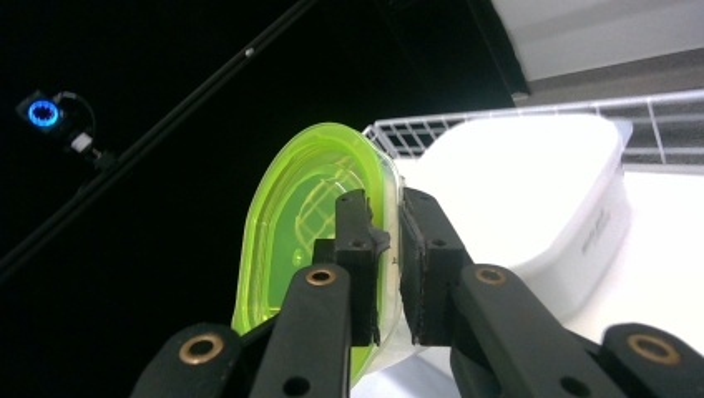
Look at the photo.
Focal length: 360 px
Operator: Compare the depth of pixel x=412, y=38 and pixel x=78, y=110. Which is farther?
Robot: pixel x=412, y=38
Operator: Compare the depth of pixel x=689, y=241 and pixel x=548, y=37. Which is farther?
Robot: pixel x=548, y=37
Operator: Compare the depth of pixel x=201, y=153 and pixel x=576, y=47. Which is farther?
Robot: pixel x=576, y=47
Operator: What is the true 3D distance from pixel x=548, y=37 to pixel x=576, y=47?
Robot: 122mm
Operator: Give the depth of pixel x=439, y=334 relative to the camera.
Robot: 81mm
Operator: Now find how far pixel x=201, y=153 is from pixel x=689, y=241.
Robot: 1119mm
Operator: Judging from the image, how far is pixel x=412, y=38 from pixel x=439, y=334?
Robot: 1471mm
